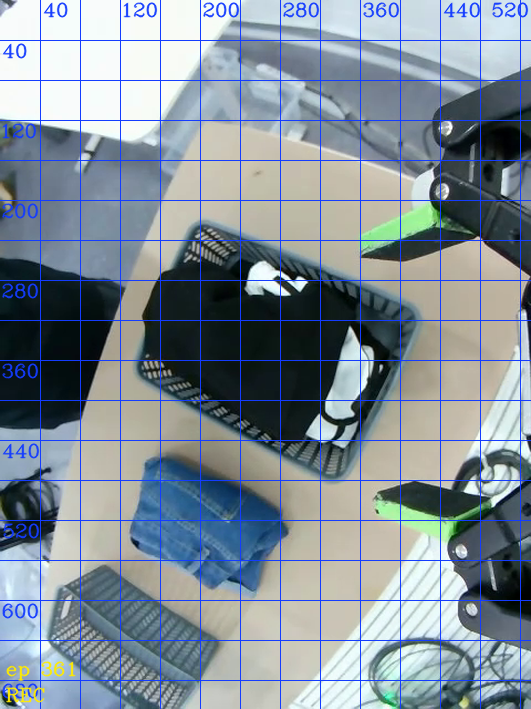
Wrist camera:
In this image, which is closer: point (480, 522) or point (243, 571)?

point (480, 522)

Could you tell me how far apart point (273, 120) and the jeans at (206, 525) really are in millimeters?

1542

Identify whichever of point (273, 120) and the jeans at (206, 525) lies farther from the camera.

point (273, 120)

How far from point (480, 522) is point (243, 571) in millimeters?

582

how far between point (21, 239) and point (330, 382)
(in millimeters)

2135

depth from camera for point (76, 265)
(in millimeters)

1726

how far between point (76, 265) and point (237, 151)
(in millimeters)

1435

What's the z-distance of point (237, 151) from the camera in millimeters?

598

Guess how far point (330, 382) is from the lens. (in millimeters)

407

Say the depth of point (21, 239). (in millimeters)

1836

